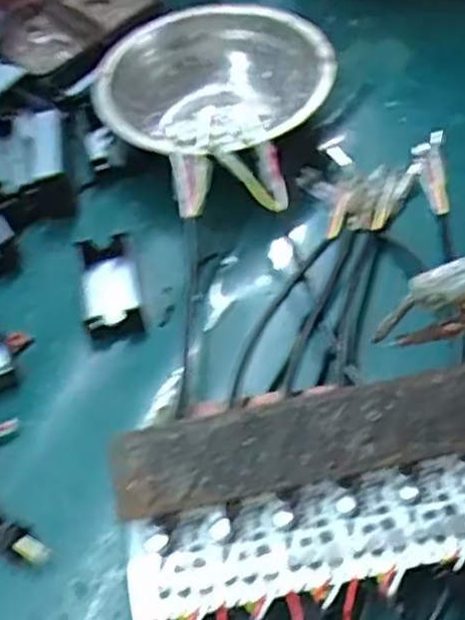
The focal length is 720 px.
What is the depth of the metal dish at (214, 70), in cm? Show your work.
Edges: (91, 89), (336, 73)
True size ≈ 14.0 cm
Apparent size = √((336 - 91)² + (89 - 73)²) = 246 px
Distance from the camera = focal length · true size / apparent size = 720 · 14.0 / 246 = 41.0 cm
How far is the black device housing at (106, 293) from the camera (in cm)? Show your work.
Edges: (112, 236), (120, 337)
True size ≈ 5.1 cm
Apparent size = √((120 - 112)² + (337 - 236)²) = 101 px
Distance from the camera = focal length · true size / apparent size = 720 · 5.1 / 101 = 36.4 cm
